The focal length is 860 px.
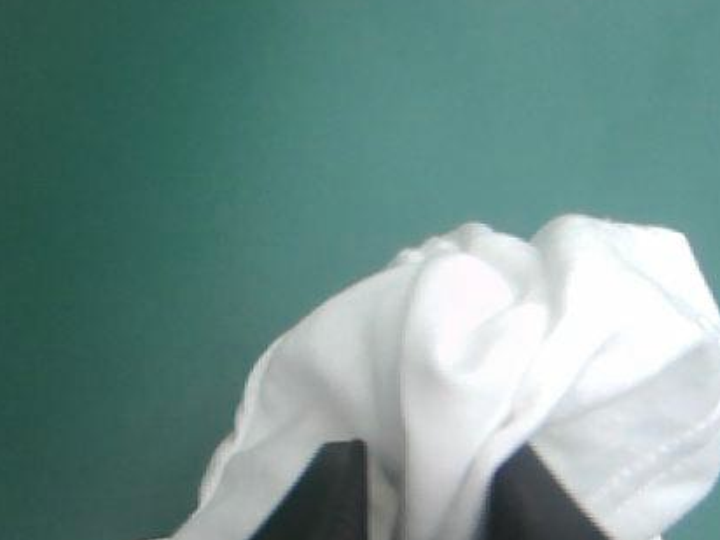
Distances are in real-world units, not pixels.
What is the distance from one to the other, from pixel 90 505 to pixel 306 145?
99mm

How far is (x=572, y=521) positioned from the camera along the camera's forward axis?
0.303ft

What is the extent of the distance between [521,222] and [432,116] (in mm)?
36

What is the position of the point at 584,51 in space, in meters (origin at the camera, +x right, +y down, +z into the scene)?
(0.060, -0.058, 0.228)

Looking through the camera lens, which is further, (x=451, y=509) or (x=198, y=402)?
(x=198, y=402)

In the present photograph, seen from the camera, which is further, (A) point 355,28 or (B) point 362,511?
(A) point 355,28

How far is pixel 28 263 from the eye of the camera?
21.0 cm

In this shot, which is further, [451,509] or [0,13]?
[0,13]

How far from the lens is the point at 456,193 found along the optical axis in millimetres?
219

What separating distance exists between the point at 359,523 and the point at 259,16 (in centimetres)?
15.6

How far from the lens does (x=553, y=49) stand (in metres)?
0.227

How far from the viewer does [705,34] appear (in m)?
0.230

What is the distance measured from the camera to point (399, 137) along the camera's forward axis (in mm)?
221

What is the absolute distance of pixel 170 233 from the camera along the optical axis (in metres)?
0.213

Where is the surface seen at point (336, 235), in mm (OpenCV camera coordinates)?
(-6, -9, 215)

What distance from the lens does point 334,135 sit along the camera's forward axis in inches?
8.67

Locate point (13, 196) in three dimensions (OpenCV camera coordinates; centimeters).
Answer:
(-8.3, -1.8, 21.3)

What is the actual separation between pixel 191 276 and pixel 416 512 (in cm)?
11.6

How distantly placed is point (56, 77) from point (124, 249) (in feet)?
0.154

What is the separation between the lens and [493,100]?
0.224 m

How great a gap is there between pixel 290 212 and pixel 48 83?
6.8 cm
